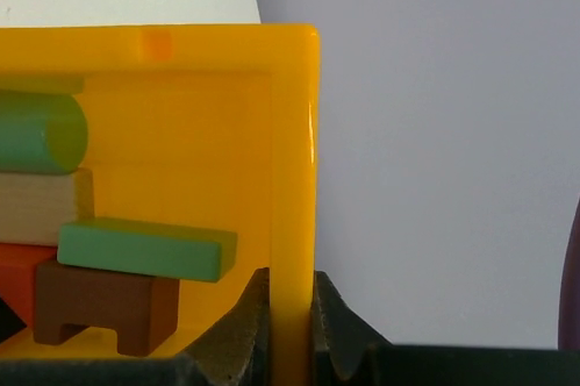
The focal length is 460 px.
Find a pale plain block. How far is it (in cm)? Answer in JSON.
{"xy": [9, 206], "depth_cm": 16.2}
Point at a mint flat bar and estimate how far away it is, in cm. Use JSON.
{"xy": [149, 250], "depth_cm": 14.8}
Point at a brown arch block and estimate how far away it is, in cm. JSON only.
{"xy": [107, 307], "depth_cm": 15.4}
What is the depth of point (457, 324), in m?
0.56
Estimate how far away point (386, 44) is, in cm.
52.5
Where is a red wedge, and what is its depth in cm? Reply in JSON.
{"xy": [2, 267], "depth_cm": 15.2}
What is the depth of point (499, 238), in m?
0.52
